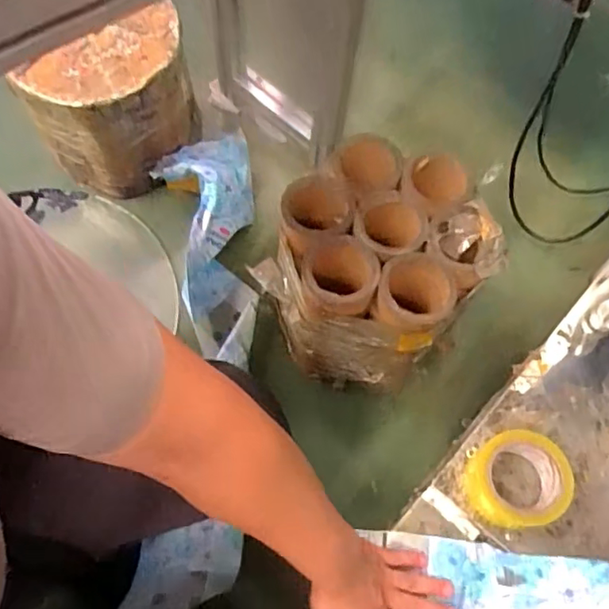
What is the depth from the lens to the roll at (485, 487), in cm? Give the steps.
Edges: (458, 480), (575, 480)
Actual span across the line of sight ≈ 13.7 cm
Span in the image = 575 - 458 = 117 px
Focal length ≈ 580 px
Distance = focal length · actual span / span in the image = 580 · 13.7 / 117 = 67.9 cm
